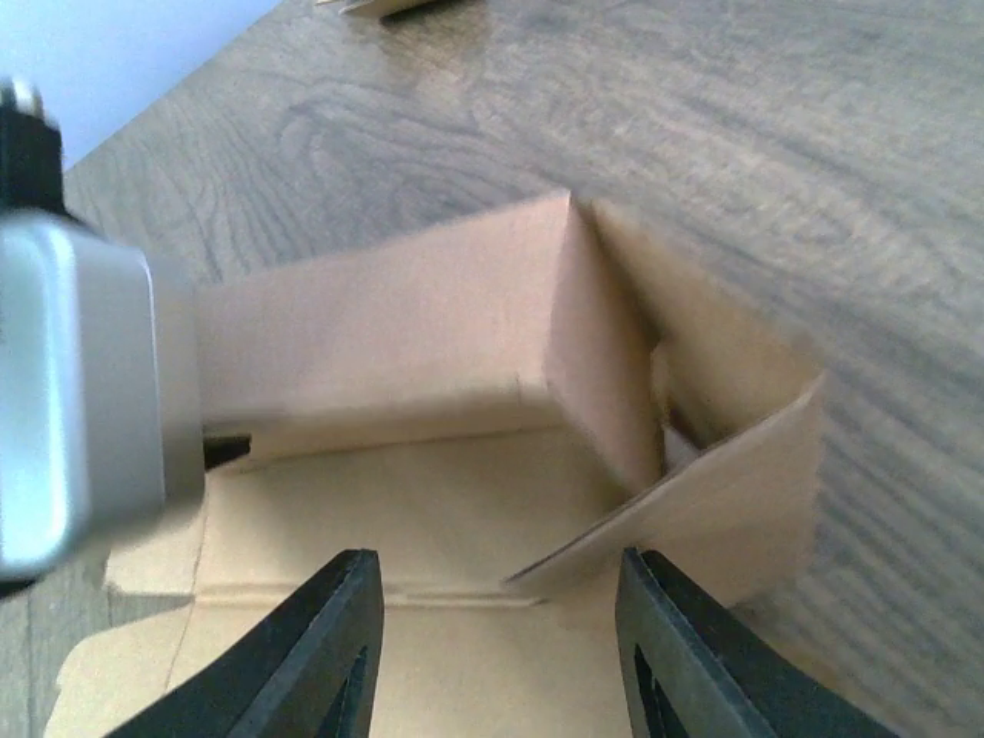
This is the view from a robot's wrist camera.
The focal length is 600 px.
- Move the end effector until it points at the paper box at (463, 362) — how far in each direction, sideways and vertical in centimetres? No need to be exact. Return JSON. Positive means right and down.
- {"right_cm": -1, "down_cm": -3}
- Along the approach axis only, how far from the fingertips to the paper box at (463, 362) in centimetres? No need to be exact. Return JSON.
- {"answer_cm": 1}
